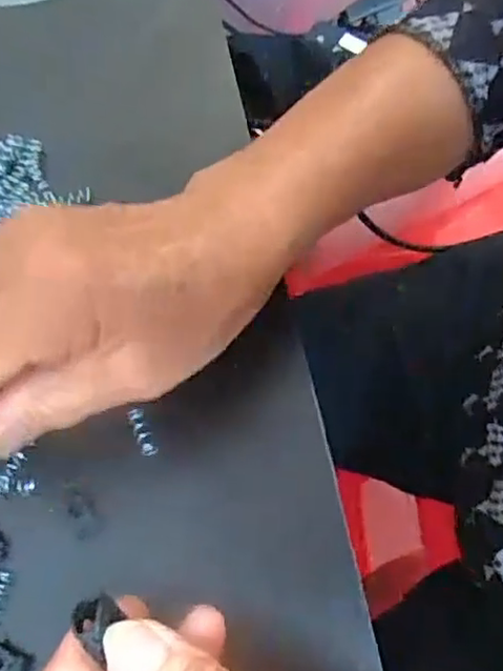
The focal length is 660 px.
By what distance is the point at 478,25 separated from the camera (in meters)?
0.271

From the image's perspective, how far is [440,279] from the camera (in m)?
0.460

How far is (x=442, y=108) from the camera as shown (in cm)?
26.7

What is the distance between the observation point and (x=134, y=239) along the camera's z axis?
0.651ft

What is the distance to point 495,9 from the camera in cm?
27.3

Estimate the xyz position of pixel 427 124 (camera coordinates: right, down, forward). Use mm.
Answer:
(70, -84, 263)

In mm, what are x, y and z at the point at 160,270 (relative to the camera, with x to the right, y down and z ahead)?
(-27, -19, 192)

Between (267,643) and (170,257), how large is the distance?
0.147m

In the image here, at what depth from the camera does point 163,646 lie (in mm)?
183

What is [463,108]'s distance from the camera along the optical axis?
27.2 centimetres

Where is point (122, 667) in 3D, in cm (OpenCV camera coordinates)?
(-3.5, 8.8, 17.8)

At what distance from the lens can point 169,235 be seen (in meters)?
0.204

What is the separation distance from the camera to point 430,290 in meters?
0.459
